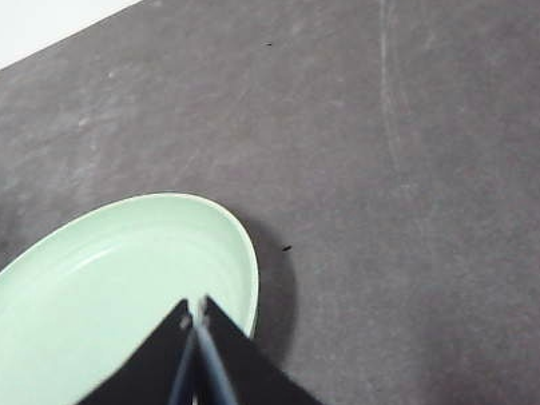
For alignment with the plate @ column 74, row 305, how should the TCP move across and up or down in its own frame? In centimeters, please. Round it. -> Go 7 cm to the left and 11 cm down.
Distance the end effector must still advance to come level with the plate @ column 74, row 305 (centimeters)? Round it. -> About 19 cm.
